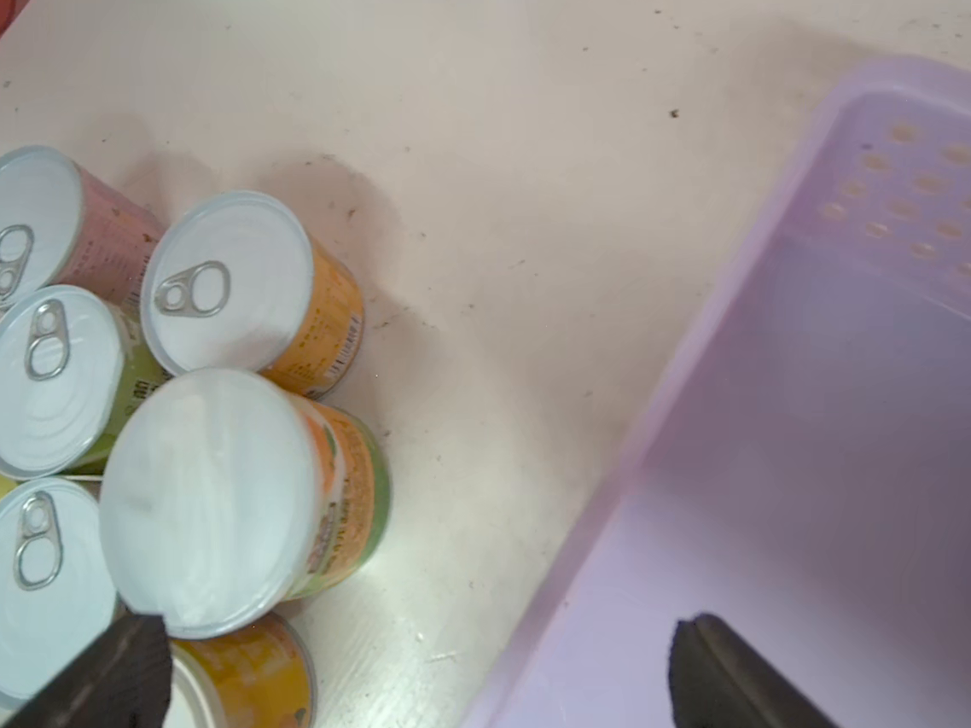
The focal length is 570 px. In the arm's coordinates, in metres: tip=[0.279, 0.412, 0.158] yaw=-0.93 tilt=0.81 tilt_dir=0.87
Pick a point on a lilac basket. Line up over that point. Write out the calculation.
Lilac basket: pixel (954, 436)
Going straight down, the gripper lands at: (515, 577)
Gap right in the image ≈ 0.160 m
Gap up in the image ≈ 0.049 m
Image right, in the arm's axes = (cos(yaw), sin(yaw)) = (cos(-0.93), sin(-0.93)) = (0.598, -0.802)
Image up, in the arm's axes = (-sin(yaw), cos(yaw)) = (0.802, 0.598)
Move = gap right · image right + gap up · image up = 0.160 · (0.598, -0.802) + 0.049 · (0.802, 0.598) = (0.135, -0.099) m
Target = tip + move = (0.279, 0.412) + (0.135, -0.099) = (0.414, 0.313) m
Distance to move = √(0.135² + (-0.099)²) = 0.167 m
Lined up already (within 0.02 m)? 0.167 ≥ 0.02, so no
